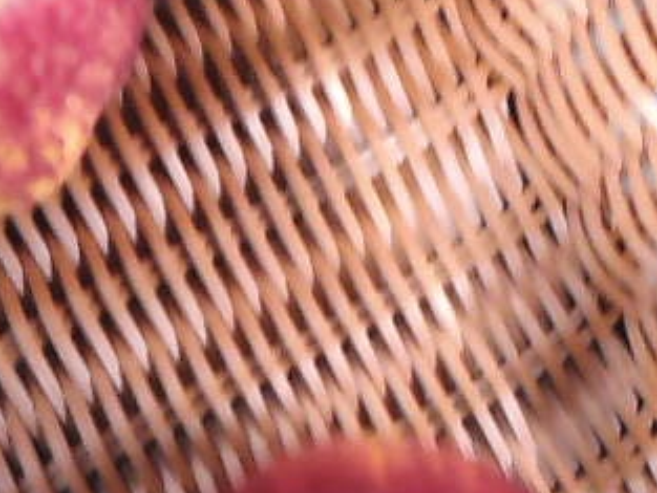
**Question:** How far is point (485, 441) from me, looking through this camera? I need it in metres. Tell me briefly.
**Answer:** The z-distance from the camera to point (485, 441) is 0.162m.

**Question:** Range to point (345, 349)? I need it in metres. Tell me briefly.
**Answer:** The distance from the camera to point (345, 349) is 0.165m.

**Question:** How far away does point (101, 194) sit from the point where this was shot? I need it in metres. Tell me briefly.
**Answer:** Measured from the camera, point (101, 194) is 0.171m away.

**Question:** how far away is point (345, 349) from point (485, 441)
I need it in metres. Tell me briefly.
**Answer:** A straight line from point (485, 441) to point (345, 349) would be 0.029m long.

